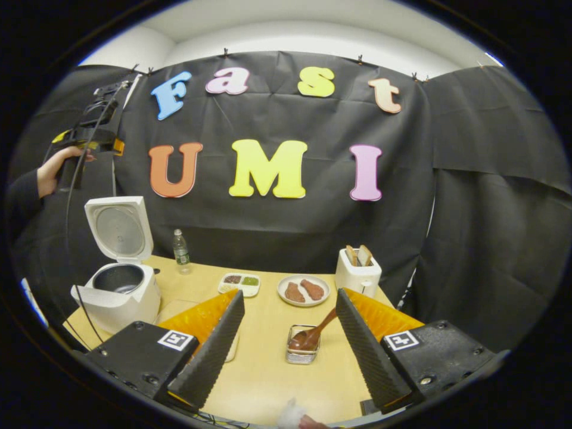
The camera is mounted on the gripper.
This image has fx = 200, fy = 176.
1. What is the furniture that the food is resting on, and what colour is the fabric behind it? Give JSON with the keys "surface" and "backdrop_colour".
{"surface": "table", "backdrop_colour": "black"}
2. what's the real distance the surface at (428,301) to the spot at (301,353)
35.4 in
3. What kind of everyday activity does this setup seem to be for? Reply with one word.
Cooking
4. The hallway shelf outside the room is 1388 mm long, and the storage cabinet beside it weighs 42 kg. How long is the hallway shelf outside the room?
1388 mm long
5. From where the camera stands, is the spot at (301,353) or the surface at (283,342) closer?
The spot at (301,353)
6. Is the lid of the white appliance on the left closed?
No, its lid is standing open.
7. i need the depth for the surface at (171,120)
30.8 in
8. What depth would a depth sensor at the camera report for the surface at (404,272)?
36.9 in
